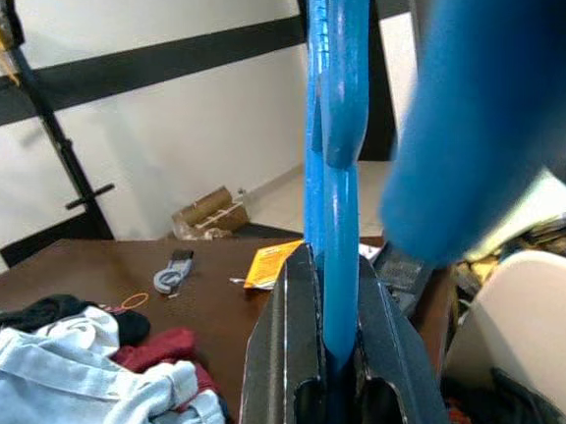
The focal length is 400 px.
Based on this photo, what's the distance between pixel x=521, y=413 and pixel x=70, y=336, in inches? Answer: I'd say 20.8 in.
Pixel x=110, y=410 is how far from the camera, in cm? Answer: I'd say 32.8 cm.
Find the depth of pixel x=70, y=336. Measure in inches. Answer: Estimated at 16.7 in.
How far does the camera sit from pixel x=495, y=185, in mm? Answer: Maybe 73 mm.
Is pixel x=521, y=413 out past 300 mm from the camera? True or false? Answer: True.
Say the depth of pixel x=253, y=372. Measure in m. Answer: Looks like 0.069 m.
